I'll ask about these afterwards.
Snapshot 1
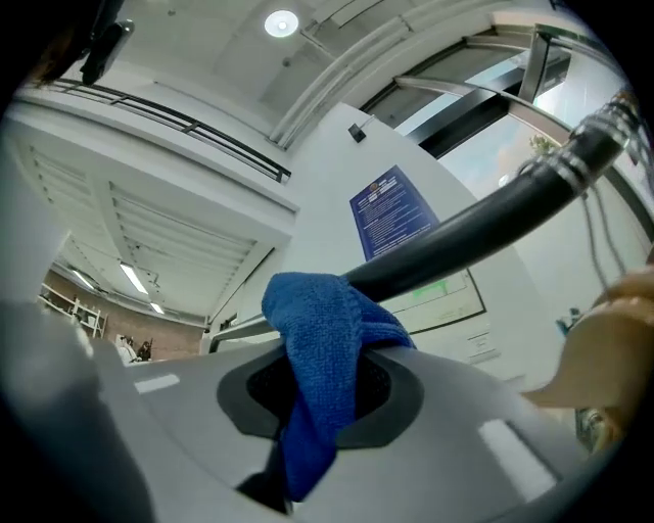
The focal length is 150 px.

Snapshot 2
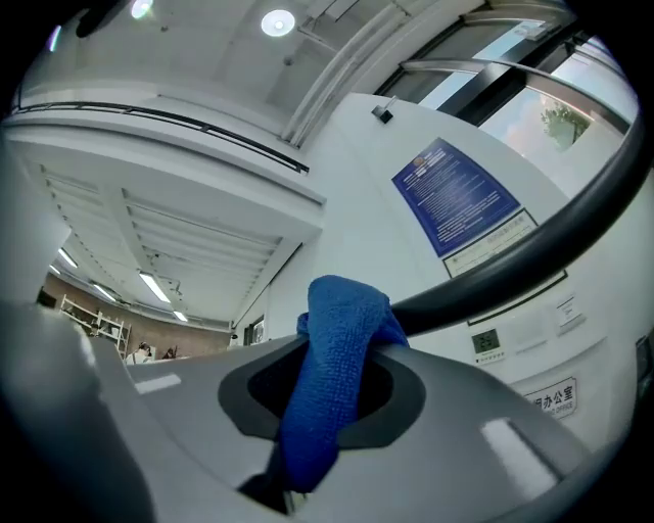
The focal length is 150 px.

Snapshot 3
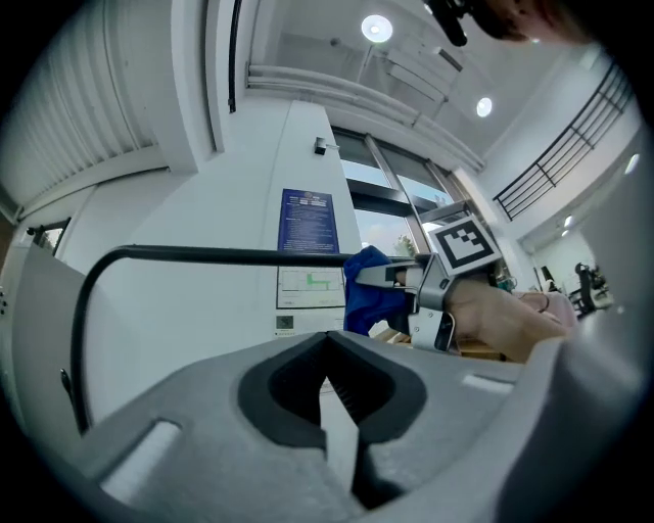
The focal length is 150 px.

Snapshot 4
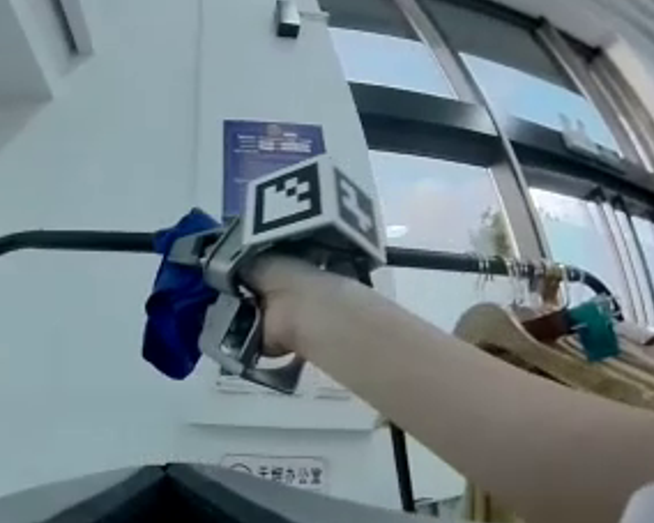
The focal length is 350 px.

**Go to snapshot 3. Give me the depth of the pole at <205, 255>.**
19.5 cm

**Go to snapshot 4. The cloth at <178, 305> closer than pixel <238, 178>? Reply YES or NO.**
YES

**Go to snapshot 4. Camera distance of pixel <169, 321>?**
31.3 cm

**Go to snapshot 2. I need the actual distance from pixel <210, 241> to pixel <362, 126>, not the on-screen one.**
187.9 cm

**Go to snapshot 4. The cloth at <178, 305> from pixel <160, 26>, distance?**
141.1 cm

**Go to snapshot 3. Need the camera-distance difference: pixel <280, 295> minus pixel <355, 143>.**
-177.8 cm

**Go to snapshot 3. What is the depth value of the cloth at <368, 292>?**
22.2 cm

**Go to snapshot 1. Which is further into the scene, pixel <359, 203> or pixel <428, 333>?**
pixel <359, 203>

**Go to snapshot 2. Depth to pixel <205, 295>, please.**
264.7 cm

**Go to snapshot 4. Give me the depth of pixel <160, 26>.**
117.5 cm

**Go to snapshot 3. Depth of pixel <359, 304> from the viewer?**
21.8 cm

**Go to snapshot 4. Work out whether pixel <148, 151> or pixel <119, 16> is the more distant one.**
pixel <119, 16>

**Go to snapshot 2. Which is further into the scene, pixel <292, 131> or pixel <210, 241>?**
pixel <292, 131>

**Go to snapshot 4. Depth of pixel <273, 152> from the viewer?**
99.9 cm

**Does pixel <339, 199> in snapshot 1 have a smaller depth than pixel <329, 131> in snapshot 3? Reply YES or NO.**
YES

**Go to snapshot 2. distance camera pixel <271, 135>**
231.7 cm

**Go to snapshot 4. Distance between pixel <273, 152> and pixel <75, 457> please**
95.0 cm

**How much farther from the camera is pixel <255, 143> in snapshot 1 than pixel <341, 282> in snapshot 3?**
141.5 cm

